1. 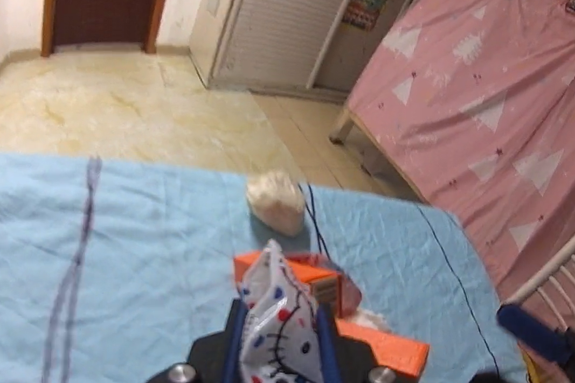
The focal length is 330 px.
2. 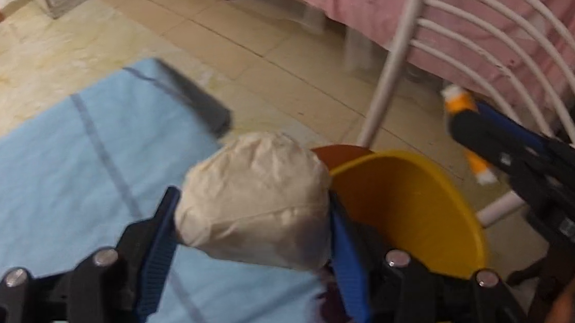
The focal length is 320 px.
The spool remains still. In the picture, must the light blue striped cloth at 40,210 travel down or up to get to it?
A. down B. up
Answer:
B. up
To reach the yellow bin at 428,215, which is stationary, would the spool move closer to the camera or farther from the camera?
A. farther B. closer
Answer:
A. farther
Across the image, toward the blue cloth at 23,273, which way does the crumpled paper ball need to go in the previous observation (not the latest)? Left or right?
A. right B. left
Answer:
B. left
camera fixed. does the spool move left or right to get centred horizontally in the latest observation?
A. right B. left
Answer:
B. left
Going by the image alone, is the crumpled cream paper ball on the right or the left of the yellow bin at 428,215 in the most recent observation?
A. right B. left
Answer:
B. left
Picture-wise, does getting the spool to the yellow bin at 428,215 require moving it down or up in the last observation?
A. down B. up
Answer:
A. down
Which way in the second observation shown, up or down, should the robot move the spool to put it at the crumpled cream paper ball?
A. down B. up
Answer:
A. down
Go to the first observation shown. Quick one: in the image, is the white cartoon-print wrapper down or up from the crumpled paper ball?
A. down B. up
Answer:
A. down
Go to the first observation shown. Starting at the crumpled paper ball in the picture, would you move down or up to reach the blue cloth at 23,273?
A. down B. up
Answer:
A. down
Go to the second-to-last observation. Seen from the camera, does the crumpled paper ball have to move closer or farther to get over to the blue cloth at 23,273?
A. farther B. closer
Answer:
B. closer
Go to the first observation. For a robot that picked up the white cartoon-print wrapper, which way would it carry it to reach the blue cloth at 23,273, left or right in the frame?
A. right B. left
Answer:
B. left
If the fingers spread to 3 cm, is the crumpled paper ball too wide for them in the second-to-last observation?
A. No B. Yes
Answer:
B. Yes
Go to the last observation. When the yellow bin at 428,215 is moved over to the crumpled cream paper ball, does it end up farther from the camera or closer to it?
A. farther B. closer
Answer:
B. closer
